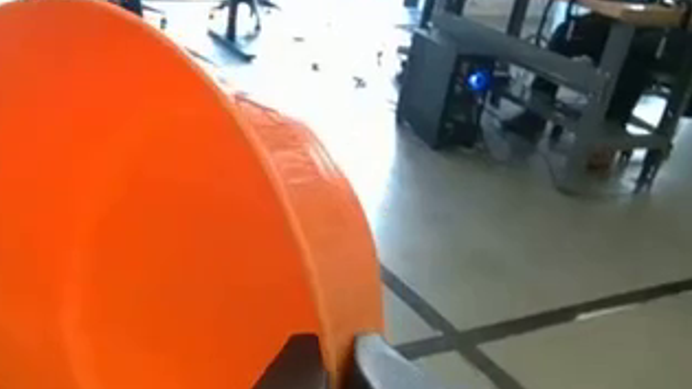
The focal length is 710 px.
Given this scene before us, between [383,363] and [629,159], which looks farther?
[629,159]

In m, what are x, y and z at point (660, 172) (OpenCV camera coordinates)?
(1.643, -0.106, 3.927)

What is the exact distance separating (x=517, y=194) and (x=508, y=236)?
490mm

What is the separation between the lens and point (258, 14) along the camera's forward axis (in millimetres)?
5098

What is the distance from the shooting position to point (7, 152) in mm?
159

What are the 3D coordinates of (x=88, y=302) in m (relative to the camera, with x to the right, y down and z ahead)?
(-0.063, 0.026, 0.167)

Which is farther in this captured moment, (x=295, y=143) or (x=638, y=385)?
(x=638, y=385)

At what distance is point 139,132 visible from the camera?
0.505ft

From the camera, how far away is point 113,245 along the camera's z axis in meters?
0.165

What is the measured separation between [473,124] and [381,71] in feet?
3.900

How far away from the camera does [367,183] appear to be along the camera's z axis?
3.191m

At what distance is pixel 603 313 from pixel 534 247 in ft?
1.493

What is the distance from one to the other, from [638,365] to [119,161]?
2.320 meters

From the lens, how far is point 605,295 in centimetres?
259.2

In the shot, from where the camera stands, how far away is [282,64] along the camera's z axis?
481.2 cm

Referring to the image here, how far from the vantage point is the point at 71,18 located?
0.137 meters

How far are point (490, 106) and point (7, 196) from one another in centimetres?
389.7

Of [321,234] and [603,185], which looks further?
[603,185]

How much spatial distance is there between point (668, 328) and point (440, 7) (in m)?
2.223

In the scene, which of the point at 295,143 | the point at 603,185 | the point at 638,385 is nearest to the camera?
the point at 295,143

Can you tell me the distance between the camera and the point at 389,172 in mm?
3345

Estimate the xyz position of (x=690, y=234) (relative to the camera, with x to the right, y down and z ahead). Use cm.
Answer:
(149.7, 18.0, 324.2)

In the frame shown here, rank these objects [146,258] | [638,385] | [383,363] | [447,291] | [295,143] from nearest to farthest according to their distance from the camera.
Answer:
[383,363]
[295,143]
[146,258]
[638,385]
[447,291]
